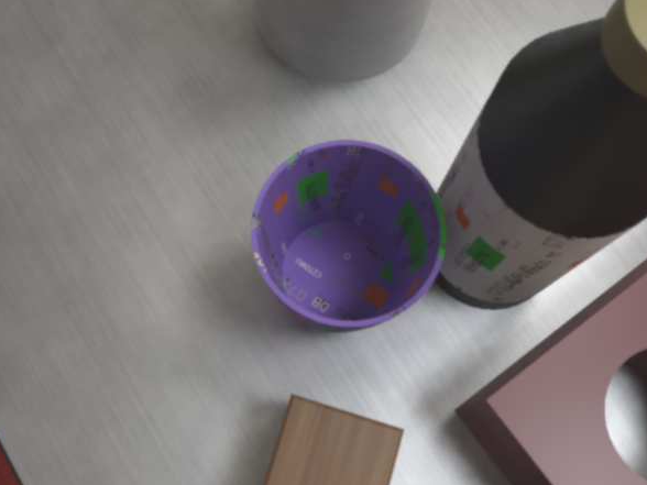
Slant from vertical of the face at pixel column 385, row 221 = 9°
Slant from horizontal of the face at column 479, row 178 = 90°
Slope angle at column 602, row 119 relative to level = 65°
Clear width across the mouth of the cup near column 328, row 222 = 6.2 cm
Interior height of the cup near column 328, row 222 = 6.1 cm
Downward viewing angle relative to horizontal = 73°
